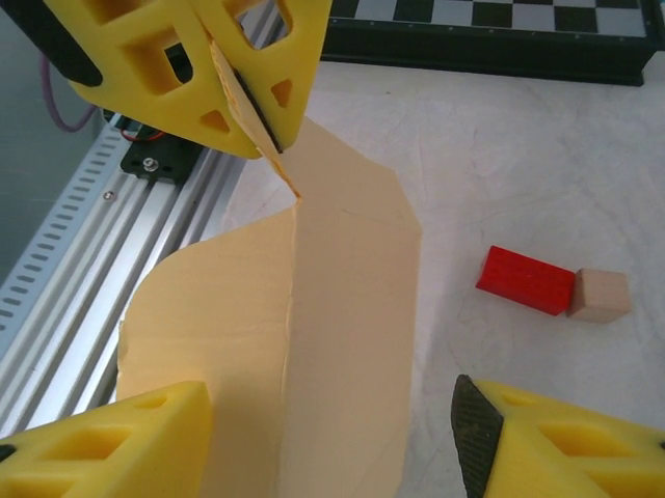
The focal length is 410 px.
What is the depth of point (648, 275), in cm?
32.1
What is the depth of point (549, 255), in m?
0.34
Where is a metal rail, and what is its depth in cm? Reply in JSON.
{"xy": [83, 227], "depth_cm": 37.9}
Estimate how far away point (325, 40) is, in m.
0.44
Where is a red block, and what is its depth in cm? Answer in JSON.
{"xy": [525, 280], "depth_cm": 30.6}
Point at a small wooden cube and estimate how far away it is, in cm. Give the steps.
Location: (601, 294)
Opposite edges: (597, 323), (604, 271)
Size in pixels = √((604 - 597)² + (323 - 271)²) = 52 px
True size ≈ 4.0 cm
Depth = focal length × true size / size in pixels = 410 × 4.0 / 52 = 31.5 cm
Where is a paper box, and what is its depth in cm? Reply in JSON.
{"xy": [343, 311], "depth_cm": 12.5}
